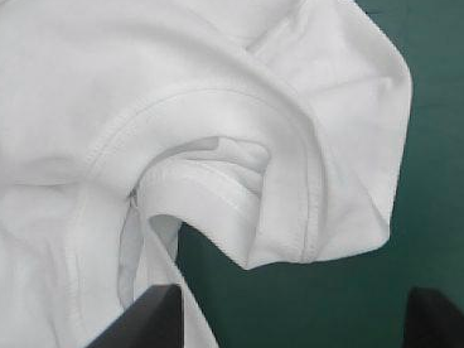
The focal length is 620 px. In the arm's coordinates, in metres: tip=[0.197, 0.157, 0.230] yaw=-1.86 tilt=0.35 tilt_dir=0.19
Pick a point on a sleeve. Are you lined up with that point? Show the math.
Sleeve: pixel (319, 135)
Spot straight below the gripper: (340, 235)
Error right in the picture ≈ -0.010 m
Error up in the picture ≈ 0.038 m
Picture right, in the arm's axes = (cos(yaw), sin(yaw)) = (cos(-1.86), sin(-1.86)) = (-0.285, -0.958)
Picture up, in the arm's axes = (-sin(yaw), cos(yaw)) = (0.958, -0.285)
Move = error right × picture right + error up × picture up = -0.010 × (-0.285, -0.958) + 0.038 × (0.958, -0.285) = (0.039, -0.001) m
Target = tip + move = (0.197, 0.157) + (0.039, -0.001) = (0.236, 0.156) m
Distance to move = √(0.039² + (-0.001)²) = 0.039 m
Lined up (within 0.02 m)? 0.039 ≥ 0.02, so no
